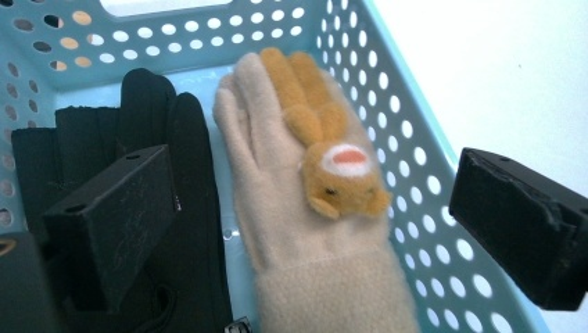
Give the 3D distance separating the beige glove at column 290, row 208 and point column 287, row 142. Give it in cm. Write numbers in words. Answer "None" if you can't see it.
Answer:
Four centimetres.
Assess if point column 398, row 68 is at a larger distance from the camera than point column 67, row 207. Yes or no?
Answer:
Yes.
